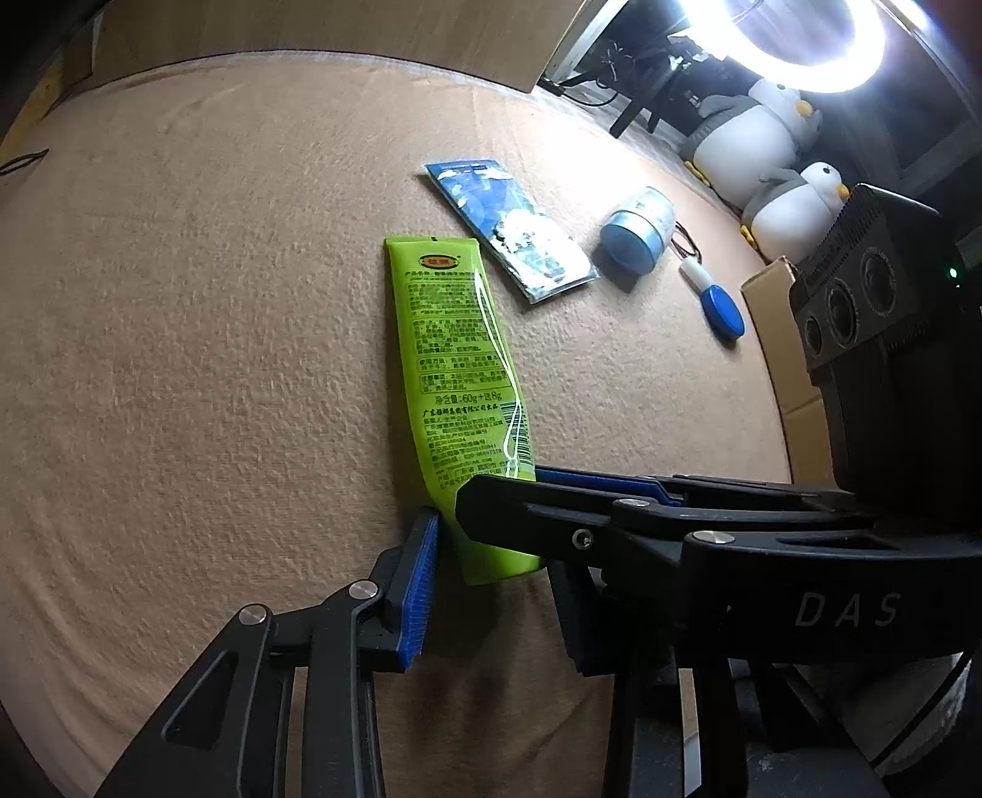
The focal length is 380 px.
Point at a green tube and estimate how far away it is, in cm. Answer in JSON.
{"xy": [458, 369], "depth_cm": 13.8}
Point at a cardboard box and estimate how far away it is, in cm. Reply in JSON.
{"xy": [780, 344], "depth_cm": 27.3}
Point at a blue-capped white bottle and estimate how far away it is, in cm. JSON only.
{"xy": [639, 237], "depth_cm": 20.8}
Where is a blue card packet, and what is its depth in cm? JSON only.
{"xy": [510, 231], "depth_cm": 19.3}
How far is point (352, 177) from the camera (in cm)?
17.3
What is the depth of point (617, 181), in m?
0.29
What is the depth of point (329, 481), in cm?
12.6
